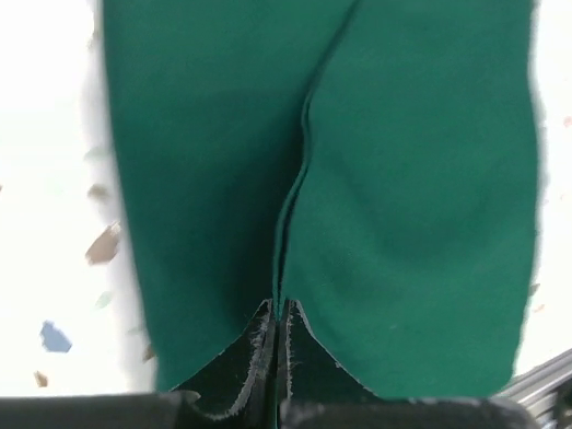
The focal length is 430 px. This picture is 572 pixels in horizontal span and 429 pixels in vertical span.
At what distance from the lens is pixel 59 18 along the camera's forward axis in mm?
181

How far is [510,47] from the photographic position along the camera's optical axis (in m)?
0.276

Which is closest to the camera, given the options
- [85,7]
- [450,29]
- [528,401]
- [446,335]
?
[85,7]

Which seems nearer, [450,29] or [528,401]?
[450,29]

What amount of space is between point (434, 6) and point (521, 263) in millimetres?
191

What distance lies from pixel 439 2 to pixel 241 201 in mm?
161

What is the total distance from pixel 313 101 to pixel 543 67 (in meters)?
0.212

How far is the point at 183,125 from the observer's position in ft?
0.674

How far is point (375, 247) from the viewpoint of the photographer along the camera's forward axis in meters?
0.264

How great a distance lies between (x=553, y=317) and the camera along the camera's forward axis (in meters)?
0.441

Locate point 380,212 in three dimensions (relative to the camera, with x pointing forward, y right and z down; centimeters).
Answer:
(26.1, 5.8, -0.1)

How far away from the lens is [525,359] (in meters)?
0.438

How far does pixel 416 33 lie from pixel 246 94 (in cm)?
10.7

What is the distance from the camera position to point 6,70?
0.584ft

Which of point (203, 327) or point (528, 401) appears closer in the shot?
point (203, 327)

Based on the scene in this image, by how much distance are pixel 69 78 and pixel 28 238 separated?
7.4 centimetres

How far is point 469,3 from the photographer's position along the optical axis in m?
0.254

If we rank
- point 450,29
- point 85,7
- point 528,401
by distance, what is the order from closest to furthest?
point 85,7 < point 450,29 < point 528,401

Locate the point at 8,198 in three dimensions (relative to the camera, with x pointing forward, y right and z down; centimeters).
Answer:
(19.0, -12.0, -0.7)

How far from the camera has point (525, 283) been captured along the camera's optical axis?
0.311m

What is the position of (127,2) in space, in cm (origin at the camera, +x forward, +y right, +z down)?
(18.4, -6.6, -8.8)

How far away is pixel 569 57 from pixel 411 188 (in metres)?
0.196

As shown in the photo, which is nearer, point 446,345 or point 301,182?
point 301,182
